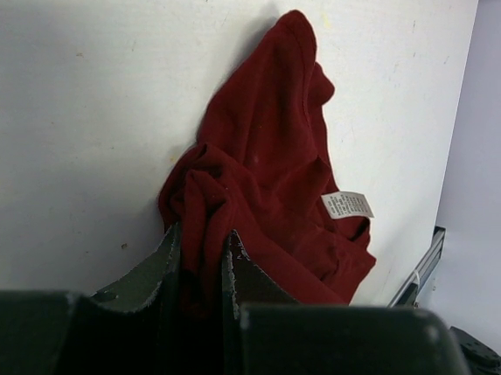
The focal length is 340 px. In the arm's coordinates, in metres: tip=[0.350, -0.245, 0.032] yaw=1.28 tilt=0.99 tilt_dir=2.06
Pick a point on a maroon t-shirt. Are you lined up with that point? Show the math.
Maroon t-shirt: at (267, 157)
Where the gripper would land if lowered vertically: (178, 224)
Offset right in the image ≈ 0.057 m
Offset up in the image ≈ 0.027 m
Image right, in the arm's axes = (cos(yaw), sin(yaw)) = (cos(1.28), sin(1.28)) = (0.287, 0.958)
Image up, in the arm's axes = (-sin(yaw), cos(yaw)) = (-0.958, 0.287)
Move = offset right × image right + offset up × image up = 0.057 × (0.287, 0.958) + 0.027 × (-0.958, 0.287) = (-0.010, 0.062) m
New position = tip + move = (0.350, -0.245) + (-0.010, 0.062) = (0.340, -0.183) m
Length of the move = √((-0.010)² + 0.062²) = 0.063 m
Lined up (within 0.02 m)? 0.063 ≥ 0.02, so no
